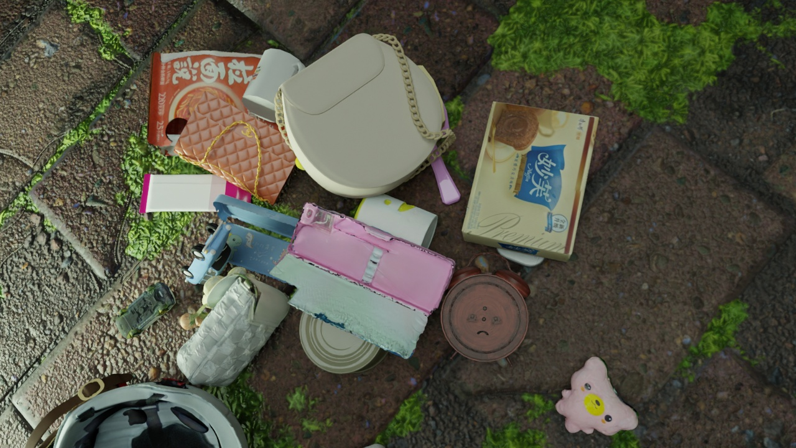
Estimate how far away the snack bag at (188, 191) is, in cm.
94.8
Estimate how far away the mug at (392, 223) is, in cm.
84.6
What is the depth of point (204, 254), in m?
0.832
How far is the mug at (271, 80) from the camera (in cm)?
90.2
